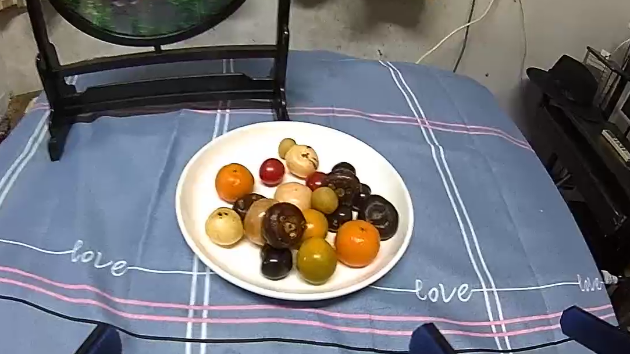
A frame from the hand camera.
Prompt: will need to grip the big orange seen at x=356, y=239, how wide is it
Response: 4.3 centimeters.

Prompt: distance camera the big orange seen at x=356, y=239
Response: 33.0 centimeters.

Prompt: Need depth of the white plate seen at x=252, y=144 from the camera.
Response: 44.6 centimeters.

